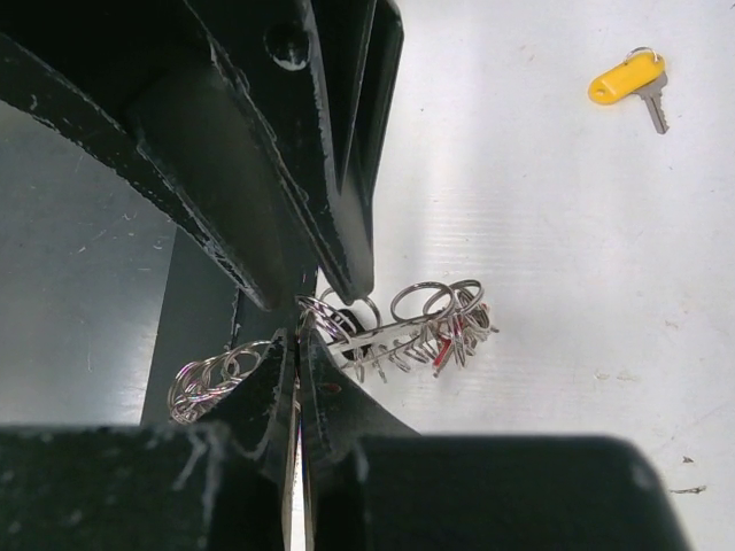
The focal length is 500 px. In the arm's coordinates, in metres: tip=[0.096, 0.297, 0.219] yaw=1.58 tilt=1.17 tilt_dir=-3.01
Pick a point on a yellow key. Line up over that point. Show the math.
Yellow key: pixel (637, 71)
Spot straight below the gripper: (386, 382)
Offset right in the picture ≈ 0.182 m
Offset up in the picture ≈ 0.201 m
Picture right, in the arm's axes = (cos(yaw), sin(yaw)) = (cos(1.58), sin(1.58)) = (-0.009, 1.000)
Picture up, in the arm's axes = (-sin(yaw), cos(yaw)) = (-1.000, -0.009)
Move = offset right × picture right + offset up × picture up = 0.182 × (-0.009, 1.000) + 0.201 × (-1.000, -0.009) = (-0.203, 0.180) m
Target = tip + move = (0.096, 0.297) + (-0.203, 0.180) = (-0.107, 0.477) m
Distance to move = √((-0.203)² + 0.180²) = 0.271 m
Lined up before moving (within 0.02 m)? 0.271 ≥ 0.02, so no
